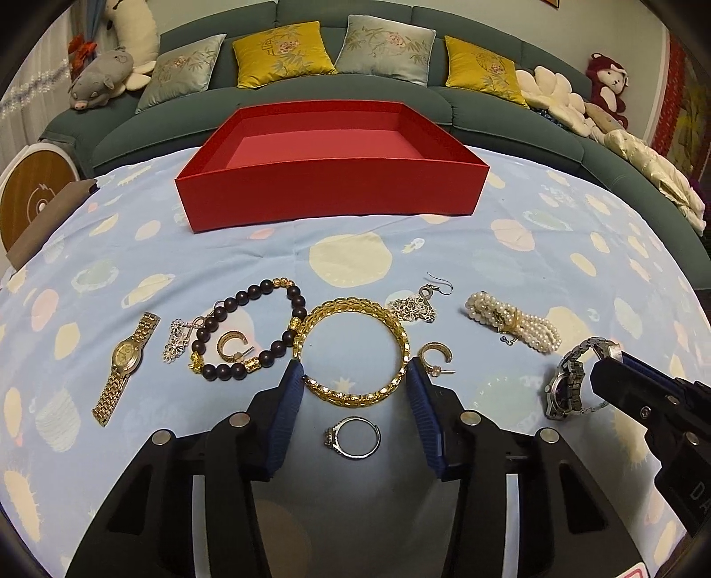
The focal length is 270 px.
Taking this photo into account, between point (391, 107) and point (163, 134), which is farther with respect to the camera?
point (163, 134)

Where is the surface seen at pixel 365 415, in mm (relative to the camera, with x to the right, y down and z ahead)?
(4, 52, 116)

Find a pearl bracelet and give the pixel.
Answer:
[513, 321]

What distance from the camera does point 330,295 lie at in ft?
0.517

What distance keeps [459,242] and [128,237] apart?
293 millimetres

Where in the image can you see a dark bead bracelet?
[249,329]

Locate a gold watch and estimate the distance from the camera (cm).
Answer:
(127, 360), 11.5 cm

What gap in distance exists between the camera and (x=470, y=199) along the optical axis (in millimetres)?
207

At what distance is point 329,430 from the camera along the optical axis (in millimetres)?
109

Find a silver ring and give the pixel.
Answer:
[353, 437]

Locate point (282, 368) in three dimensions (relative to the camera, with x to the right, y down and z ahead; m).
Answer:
(-0.036, 0.034, 0.128)

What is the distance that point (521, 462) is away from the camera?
0.061 meters

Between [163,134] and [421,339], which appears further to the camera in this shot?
[163,134]

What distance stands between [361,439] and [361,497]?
27 millimetres

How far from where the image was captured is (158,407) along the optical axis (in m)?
0.106

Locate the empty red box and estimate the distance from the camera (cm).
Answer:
(329, 178), 17.7 cm

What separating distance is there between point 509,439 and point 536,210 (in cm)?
27.7

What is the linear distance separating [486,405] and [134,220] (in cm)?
33.1

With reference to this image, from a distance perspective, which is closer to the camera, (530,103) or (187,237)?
(187,237)

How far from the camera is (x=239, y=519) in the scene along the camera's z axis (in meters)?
0.040

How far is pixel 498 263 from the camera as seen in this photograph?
18.5cm

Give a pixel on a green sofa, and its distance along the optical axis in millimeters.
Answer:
(355, 86), 731 millimeters

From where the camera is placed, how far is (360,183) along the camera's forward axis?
0.184 meters
